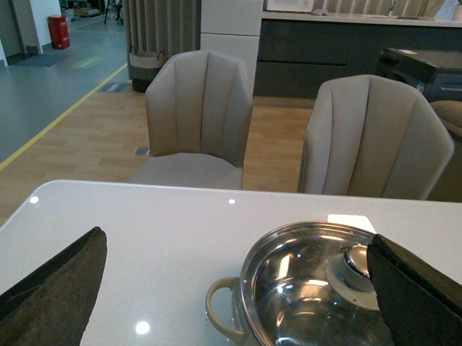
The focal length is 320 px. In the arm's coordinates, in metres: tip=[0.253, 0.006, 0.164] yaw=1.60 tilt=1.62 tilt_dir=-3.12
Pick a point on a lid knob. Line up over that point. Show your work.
Lid knob: pixel (350, 268)
Spot straight below the gripper: below the image
Error right in the image ≈ 0.133 m
Error up in the image ≈ 0.143 m
Image right, in the arm's axes = (cos(yaw), sin(yaw)) = (cos(1.60), sin(1.60)) = (-0.029, 1.000)
Image up, in the arm's axes = (-sin(yaw), cos(yaw)) = (-1.000, -0.029)
Move = error right × image right + error up × image up = 0.133 × (-0.029, 1.000) + 0.143 × (-1.000, -0.029) = (-0.147, 0.129) m
New position = tip + move = (0.253, 0.006) + (-0.147, 0.129) = (0.106, 0.135) m
Length of the move = √((-0.147)² + 0.129²) = 0.196 m
Lined up before moving (within 0.02 m)? 0.196 ≥ 0.02, so no
